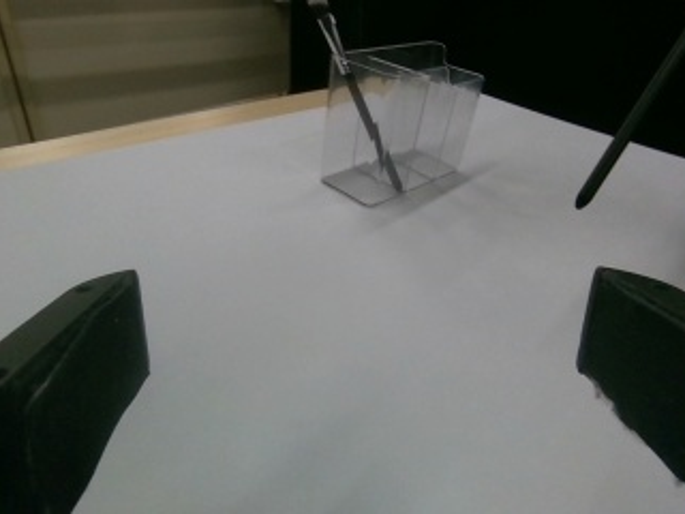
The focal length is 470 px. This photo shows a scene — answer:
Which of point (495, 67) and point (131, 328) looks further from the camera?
point (495, 67)

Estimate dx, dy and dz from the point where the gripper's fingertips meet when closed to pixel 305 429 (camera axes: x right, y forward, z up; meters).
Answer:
(-0.019, 0.083, -0.066)

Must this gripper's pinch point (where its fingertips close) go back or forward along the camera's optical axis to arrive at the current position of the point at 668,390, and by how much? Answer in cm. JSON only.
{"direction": "back", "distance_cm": 4.0}

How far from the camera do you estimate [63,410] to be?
2.43 inches

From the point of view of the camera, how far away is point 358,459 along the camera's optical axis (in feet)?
0.620

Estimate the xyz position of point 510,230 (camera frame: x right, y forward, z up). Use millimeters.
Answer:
(126, 358, 20)

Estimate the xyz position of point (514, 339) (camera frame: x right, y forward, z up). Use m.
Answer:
(0.094, 0.259, -0.045)

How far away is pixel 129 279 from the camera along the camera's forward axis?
0.083m

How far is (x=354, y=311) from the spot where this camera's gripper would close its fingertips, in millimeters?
150

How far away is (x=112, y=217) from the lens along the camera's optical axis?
0.306m

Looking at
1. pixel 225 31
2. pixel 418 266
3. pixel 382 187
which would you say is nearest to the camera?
pixel 418 266

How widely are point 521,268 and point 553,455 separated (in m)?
0.140

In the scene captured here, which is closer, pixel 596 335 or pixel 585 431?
pixel 596 335

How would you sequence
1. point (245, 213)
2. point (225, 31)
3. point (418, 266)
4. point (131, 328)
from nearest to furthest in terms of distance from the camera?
point (131, 328) < point (418, 266) < point (245, 213) < point (225, 31)

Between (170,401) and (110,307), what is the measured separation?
140 millimetres

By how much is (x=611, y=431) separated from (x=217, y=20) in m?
1.614

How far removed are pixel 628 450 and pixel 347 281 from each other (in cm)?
15.9

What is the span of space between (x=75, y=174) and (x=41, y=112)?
45.80 inches

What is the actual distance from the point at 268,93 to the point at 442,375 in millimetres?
1717

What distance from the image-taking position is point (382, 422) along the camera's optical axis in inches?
8.07

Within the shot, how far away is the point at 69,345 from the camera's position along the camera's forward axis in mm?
65

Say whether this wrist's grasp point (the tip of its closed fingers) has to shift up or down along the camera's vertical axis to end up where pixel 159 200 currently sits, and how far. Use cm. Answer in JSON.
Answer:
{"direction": "up", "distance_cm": 4.9}

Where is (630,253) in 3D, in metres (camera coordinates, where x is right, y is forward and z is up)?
(0.209, 0.350, 0.002)

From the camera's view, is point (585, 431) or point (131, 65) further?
point (131, 65)

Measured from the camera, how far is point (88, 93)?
131.4 cm

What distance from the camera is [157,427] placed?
0.188m

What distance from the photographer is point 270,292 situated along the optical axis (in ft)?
0.870
